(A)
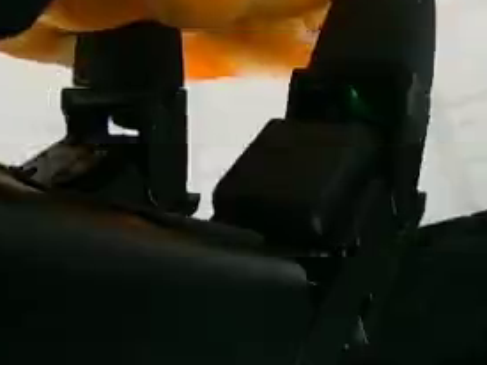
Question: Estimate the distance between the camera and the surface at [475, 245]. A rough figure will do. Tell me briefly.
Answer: Around 27 in.

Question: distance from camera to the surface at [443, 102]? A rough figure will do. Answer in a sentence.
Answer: Its depth is about 12 in.

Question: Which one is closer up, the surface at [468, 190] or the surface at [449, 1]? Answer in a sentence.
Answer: It looks like the surface at [449, 1] is nearer.

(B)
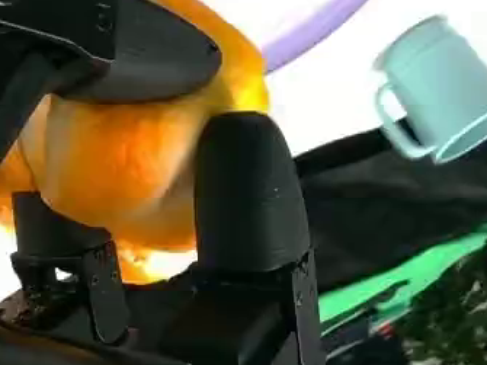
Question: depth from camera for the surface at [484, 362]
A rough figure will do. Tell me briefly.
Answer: 153 in, roughly.

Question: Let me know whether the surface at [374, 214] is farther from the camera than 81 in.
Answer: No.

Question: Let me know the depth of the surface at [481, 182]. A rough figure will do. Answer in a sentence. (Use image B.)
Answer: The surface at [481, 182] sits about 41 in away.

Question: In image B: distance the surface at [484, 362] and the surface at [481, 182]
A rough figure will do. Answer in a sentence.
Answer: I'd say 132 in.

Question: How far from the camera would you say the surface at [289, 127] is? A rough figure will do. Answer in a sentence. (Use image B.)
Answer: It's about 20 in away.

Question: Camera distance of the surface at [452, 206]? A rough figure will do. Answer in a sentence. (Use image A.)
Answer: Its depth is about 19 in.

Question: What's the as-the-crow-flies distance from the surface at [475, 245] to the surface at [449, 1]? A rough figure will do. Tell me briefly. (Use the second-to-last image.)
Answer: Best guess: 20 in.

